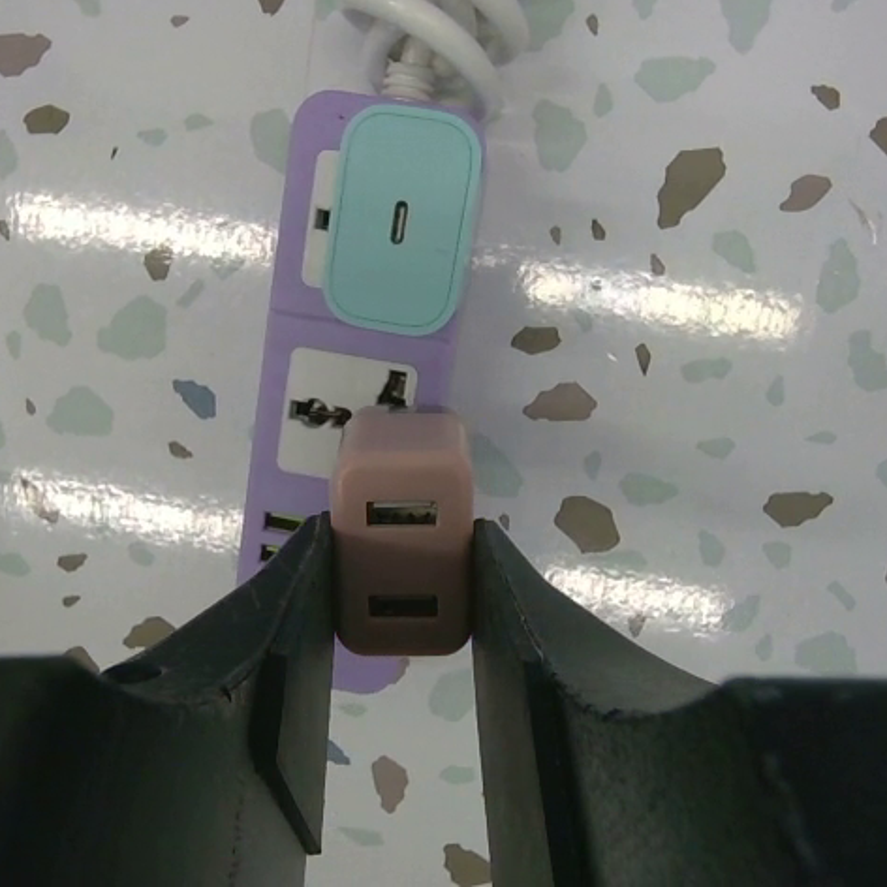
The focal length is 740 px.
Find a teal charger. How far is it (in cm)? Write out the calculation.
Pixel: (403, 220)
Endpoints: (388, 330), (419, 107)
Span in the image = sqrt((419 - 388)^2 + (330 - 107)^2) = 225 px
Actual span: about 4.2 cm
Distance from the camera = focal length * actual span / span in the image = 740 * 4.2 / 225 = 13.8 cm
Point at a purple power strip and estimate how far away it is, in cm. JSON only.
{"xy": [303, 322], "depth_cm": 19.1}
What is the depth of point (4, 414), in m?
0.236
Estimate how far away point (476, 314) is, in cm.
21.8
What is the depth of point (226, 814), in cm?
6.4
